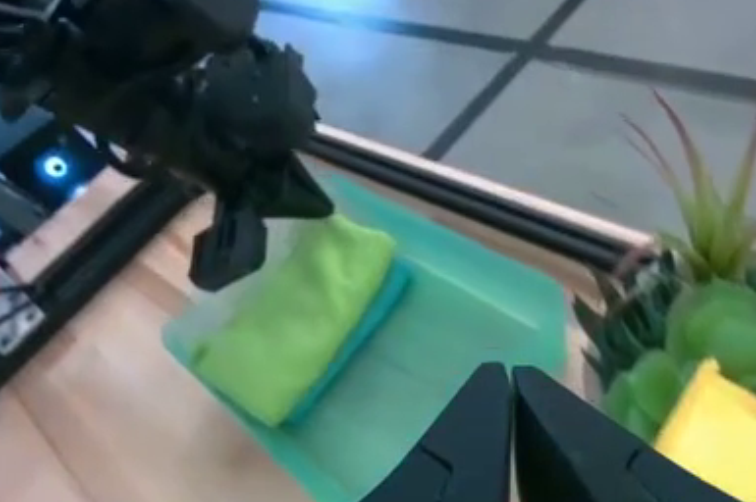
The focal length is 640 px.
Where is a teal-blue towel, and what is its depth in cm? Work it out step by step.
Position in the image: (358, 336)
Edges: (306, 416), (406, 266)
Size in pixels = sqrt((406 - 306)**2 + (416 - 266)**2) = 180 px
Real size ~ 13.9 cm
Depth = focal length * real size / size in pixels = 640 * 13.9 / 180 = 49.4 cm
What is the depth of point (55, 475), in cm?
51.5
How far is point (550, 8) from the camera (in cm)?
223.3
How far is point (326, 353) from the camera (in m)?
0.471
